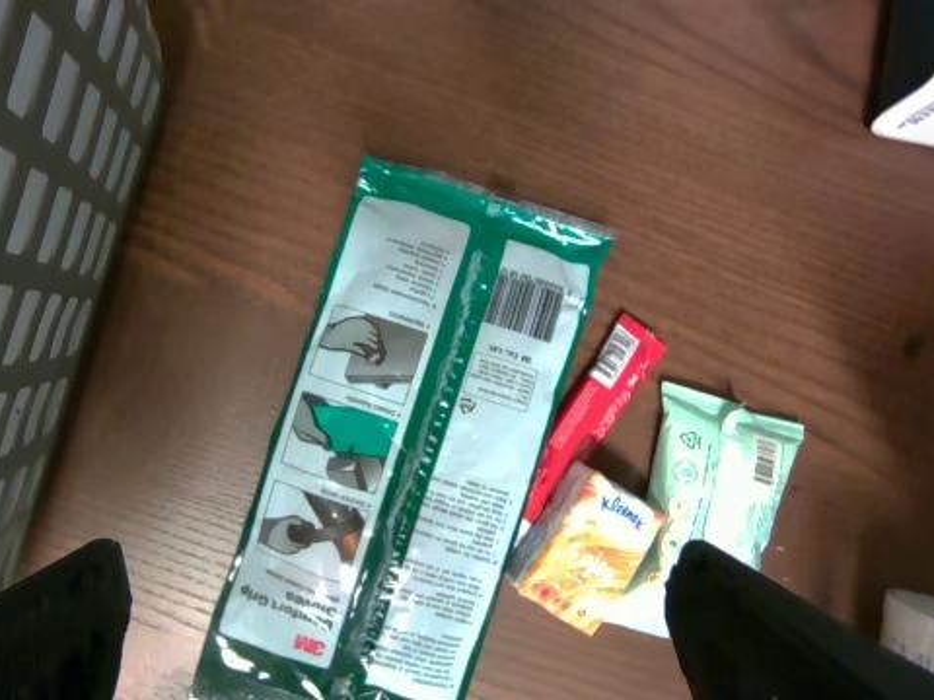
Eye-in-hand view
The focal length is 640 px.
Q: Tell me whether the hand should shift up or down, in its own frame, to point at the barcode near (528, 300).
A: The gripper should go down.
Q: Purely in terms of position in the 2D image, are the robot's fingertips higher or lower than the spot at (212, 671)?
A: The robot's fingertips are higher in the 2D image.
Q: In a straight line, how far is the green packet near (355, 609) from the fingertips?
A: That's about 0.245 meters.
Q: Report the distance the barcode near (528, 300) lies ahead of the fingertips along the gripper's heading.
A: 0.236 meters or so.
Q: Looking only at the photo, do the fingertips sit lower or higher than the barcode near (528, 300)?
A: In the photo, the fingertips appear lower than the barcode near (528, 300).
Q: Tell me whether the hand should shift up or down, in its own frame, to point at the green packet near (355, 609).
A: Move down.
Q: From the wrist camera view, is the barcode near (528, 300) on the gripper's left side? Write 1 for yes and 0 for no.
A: 0
